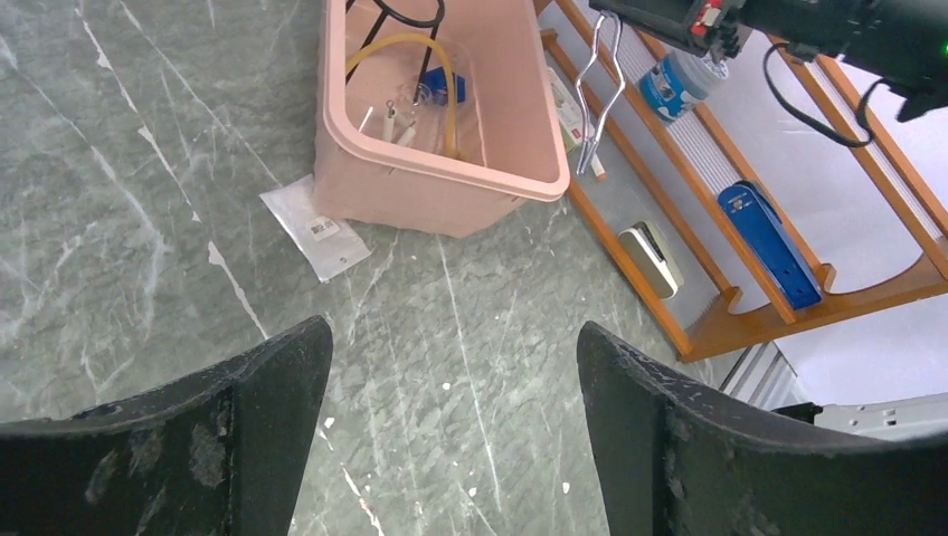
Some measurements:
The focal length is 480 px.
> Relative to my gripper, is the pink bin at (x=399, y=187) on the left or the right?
left
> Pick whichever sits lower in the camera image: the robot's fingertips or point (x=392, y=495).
point (x=392, y=495)
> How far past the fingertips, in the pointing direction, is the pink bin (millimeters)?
217
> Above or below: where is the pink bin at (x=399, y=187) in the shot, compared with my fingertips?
above
